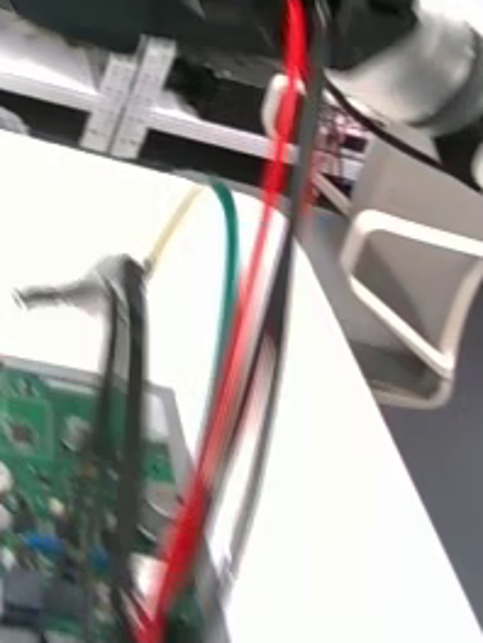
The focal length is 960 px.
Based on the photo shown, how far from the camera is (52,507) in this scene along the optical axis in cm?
39.7

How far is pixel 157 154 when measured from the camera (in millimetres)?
2650

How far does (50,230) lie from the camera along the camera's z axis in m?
0.89

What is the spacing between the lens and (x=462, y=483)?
2.08 meters

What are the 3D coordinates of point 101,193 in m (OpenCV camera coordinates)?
(-0.148, -0.136, 1.001)

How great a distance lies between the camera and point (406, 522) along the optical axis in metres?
0.74

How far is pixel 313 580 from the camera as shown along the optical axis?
648mm

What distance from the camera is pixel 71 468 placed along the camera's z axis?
42.2cm

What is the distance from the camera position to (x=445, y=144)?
52.0 cm

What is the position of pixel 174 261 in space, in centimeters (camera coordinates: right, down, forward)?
(-6.5, -6.0, 92.7)

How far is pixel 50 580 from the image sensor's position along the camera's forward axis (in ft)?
1.20

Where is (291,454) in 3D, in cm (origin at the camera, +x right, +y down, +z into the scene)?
(3.6, 9.6, 75.2)
